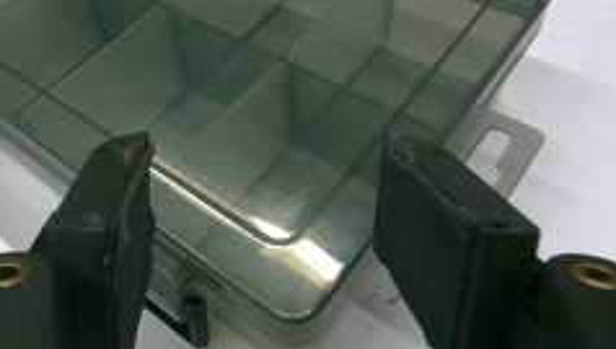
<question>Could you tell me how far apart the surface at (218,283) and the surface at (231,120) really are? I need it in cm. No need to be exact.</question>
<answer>Just about 5 centimetres.</answer>
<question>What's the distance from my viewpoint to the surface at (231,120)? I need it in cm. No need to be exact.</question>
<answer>The camera is 15 centimetres from the surface at (231,120).</answer>
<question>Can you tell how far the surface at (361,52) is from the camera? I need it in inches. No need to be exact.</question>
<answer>Estimated at 8 inches.</answer>
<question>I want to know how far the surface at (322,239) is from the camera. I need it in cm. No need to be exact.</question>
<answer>13 centimetres or so.</answer>
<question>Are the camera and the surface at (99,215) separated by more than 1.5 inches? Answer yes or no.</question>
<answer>Yes.</answer>
